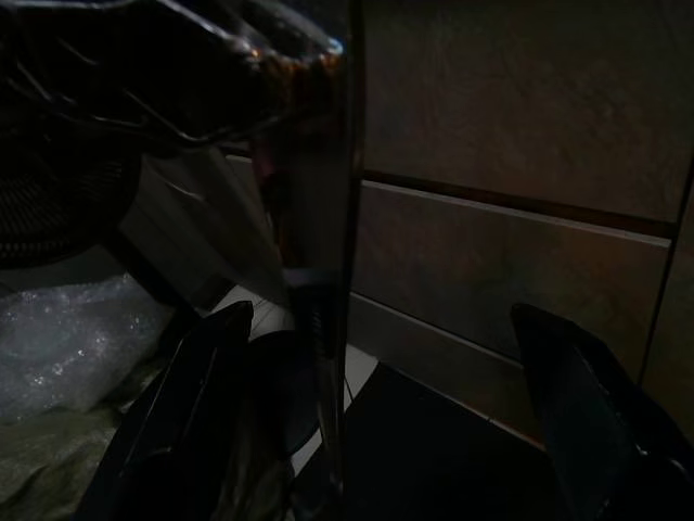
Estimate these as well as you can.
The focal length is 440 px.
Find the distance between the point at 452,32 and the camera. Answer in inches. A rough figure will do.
Estimated at 10 inches.
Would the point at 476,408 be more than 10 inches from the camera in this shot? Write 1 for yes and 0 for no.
1
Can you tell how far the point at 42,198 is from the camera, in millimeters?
562 millimeters from the camera.
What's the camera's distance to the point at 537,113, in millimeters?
Around 246 millimeters.
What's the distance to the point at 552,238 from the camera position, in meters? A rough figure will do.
Looks like 0.31 meters.
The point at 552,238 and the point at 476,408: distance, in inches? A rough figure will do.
19 inches
